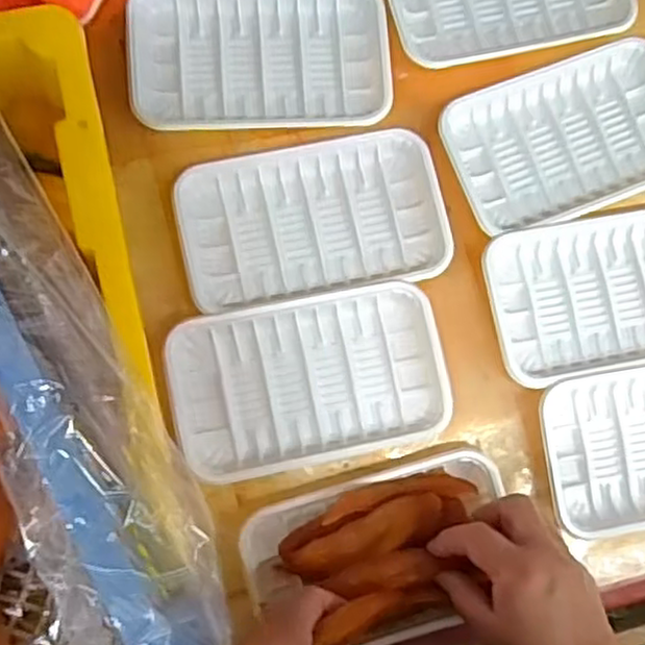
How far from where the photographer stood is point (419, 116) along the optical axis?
21.15 inches

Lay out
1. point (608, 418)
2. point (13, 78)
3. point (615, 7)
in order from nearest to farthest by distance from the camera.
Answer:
1. point (13, 78)
2. point (608, 418)
3. point (615, 7)

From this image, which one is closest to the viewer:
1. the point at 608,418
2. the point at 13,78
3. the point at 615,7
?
the point at 13,78

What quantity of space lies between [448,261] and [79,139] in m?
0.24

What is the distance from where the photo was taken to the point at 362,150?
518mm

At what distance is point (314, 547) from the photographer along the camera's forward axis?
0.47m

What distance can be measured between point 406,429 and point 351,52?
26.9cm

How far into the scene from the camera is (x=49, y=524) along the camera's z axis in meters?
0.30

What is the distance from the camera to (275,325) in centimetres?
50.3

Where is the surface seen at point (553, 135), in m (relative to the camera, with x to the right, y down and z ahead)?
(0.167, -0.134, 0.525)

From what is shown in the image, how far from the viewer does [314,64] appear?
53.8 centimetres

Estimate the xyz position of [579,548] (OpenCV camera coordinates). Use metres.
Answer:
(0.178, 0.157, 0.484)

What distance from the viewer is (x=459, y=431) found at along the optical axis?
1.635 feet

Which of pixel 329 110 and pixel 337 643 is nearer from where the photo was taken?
pixel 337 643

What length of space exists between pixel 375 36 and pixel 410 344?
218mm

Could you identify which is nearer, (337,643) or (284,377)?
(337,643)

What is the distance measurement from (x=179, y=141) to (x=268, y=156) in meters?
0.07

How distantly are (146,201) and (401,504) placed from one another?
273 mm

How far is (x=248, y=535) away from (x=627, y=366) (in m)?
0.28

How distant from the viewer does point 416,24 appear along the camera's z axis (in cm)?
53.2

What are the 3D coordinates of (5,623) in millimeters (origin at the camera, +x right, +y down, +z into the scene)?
(-157, 151, 373)

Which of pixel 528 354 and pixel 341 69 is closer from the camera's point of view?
pixel 528 354

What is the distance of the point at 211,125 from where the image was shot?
1.747ft
